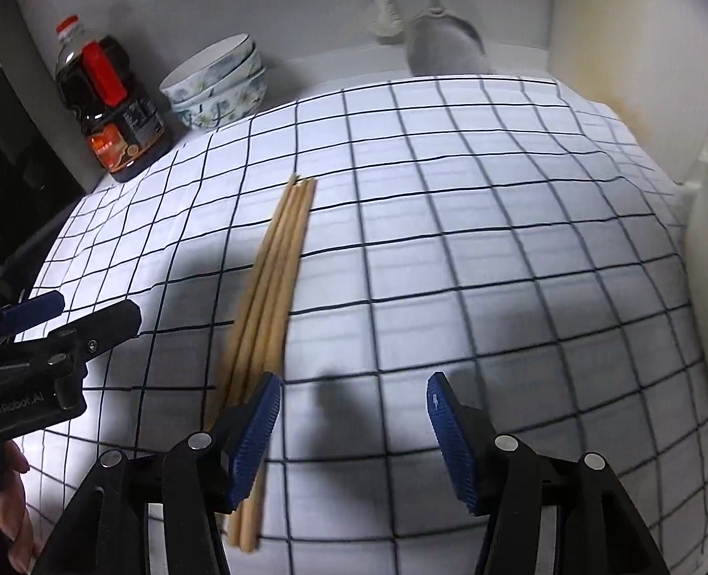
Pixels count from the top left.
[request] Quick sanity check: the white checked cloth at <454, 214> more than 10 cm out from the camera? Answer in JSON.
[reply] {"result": true}
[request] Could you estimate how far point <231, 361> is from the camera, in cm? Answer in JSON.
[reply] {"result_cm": 15.6}
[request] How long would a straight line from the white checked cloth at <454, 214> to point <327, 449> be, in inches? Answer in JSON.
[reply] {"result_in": 6.1}
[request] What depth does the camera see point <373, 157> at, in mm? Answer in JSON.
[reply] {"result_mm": 233}
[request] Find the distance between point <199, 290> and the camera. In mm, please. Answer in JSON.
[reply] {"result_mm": 190}
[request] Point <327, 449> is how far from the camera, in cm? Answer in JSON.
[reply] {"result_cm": 12.7}
